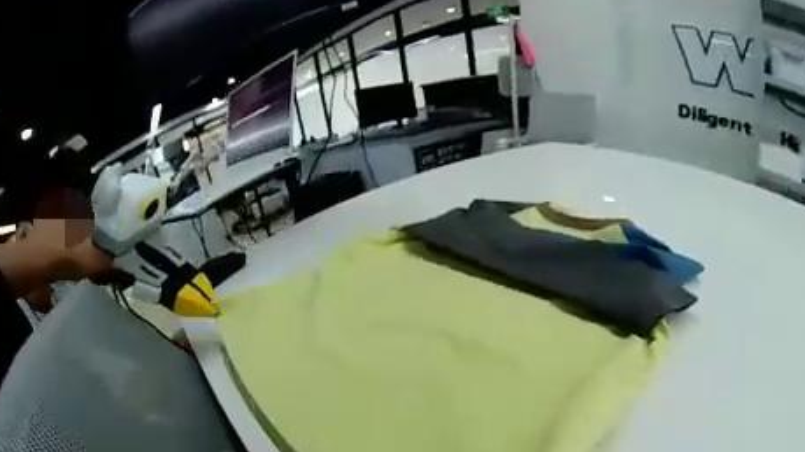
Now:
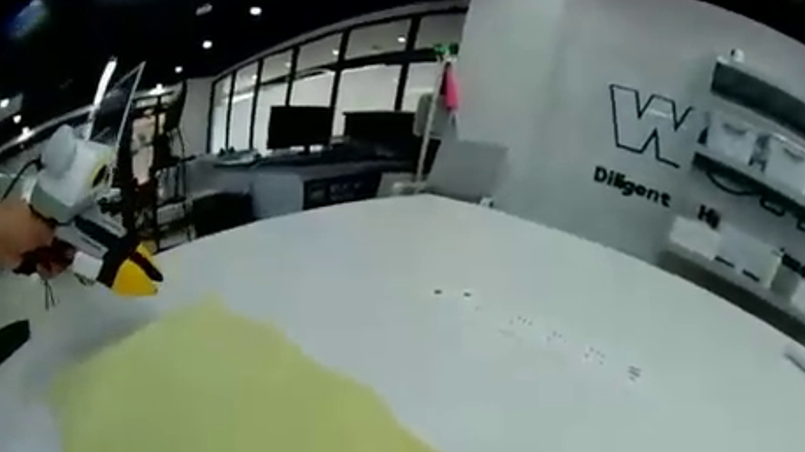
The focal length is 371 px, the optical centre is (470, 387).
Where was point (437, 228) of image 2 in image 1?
[583, 164]
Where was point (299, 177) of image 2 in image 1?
[406, 146]
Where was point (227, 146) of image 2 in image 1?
[305, 137]
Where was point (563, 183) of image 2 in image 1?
[654, 122]
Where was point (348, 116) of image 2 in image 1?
[426, 88]
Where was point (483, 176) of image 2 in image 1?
[582, 122]
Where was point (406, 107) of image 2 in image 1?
[482, 71]
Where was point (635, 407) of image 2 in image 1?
[761, 255]
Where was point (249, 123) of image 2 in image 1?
[324, 113]
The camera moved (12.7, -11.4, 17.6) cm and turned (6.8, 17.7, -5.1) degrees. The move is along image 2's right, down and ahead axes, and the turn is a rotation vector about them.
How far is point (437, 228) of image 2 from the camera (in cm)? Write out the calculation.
Same point in image 1: (583, 164)
Lens distortion: too large to triangulate
Depth ≈ 65.9 cm
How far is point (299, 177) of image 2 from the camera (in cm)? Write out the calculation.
Same point in image 1: (406, 146)
Lens distortion: too large to triangulate
Depth ≈ 168.8 cm
